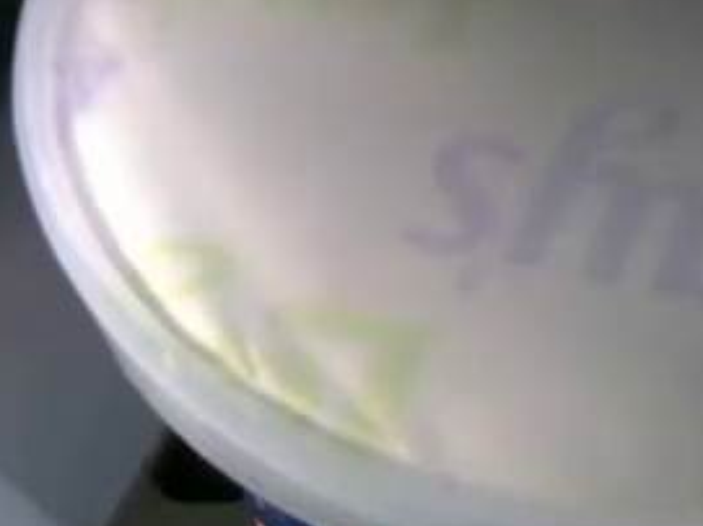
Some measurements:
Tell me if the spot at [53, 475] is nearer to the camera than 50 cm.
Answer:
yes
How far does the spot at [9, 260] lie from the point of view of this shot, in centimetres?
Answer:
Depth: 32.3 cm.
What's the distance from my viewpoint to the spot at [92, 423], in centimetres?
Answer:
I'd estimate 28.1 cm.
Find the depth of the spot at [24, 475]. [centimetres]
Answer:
Its depth is about 27.0 cm.
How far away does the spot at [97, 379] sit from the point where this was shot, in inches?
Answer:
About 11.5 in from the camera.
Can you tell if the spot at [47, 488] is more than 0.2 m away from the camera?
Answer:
yes
